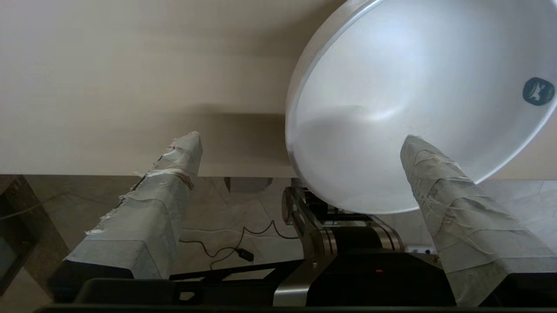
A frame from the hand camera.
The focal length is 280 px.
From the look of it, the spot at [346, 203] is 14.7 cm from the camera.
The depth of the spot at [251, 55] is 15.4 cm.
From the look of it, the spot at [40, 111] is 16.1 cm from the camera.
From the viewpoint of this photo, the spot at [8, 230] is 134.0 cm away.
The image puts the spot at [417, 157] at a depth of 11.1 cm.
